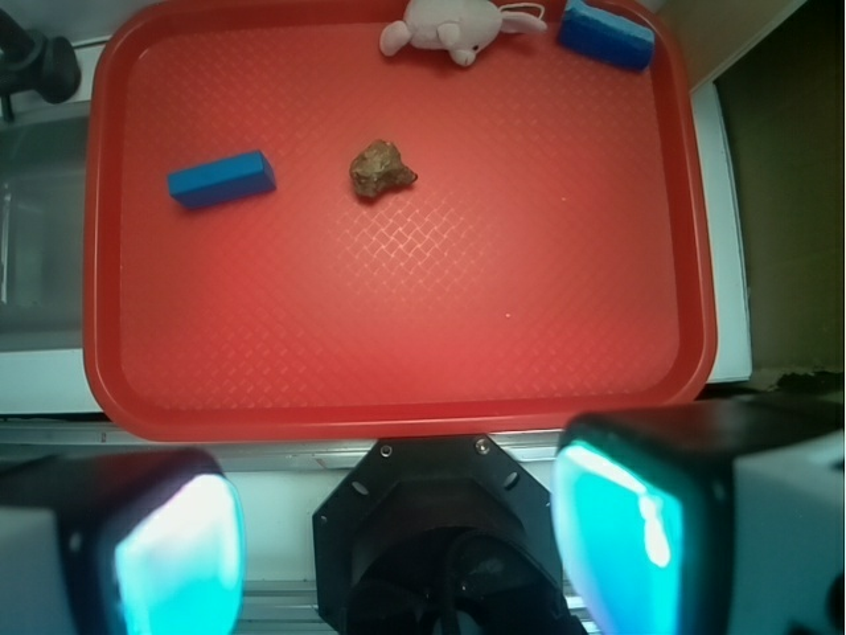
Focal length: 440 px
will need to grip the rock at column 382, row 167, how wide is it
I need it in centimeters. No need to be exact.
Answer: Approximately 4 cm.
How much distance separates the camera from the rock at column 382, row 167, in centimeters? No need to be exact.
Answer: 27 cm, roughly.
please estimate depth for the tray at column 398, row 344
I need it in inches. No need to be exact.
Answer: That's 11 in.
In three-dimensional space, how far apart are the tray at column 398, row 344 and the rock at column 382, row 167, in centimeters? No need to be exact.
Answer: My estimate is 11 cm.
